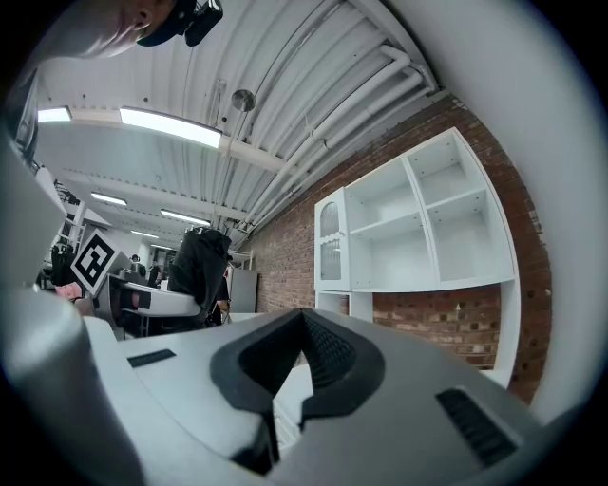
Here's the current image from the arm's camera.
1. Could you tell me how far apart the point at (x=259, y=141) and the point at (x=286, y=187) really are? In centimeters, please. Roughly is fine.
65 cm
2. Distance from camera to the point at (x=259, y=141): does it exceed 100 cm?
Yes
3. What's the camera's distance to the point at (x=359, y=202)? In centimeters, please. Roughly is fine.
92 cm
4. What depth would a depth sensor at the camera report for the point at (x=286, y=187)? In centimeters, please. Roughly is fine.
175 cm
